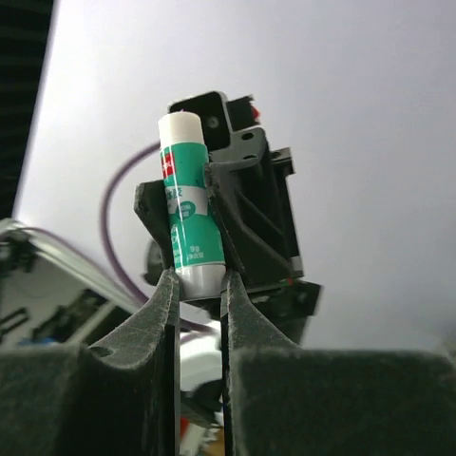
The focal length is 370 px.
In this image, the depth of the glue stick is roughly 0.140 m.
For the glue stick, the width is 0.015 m.
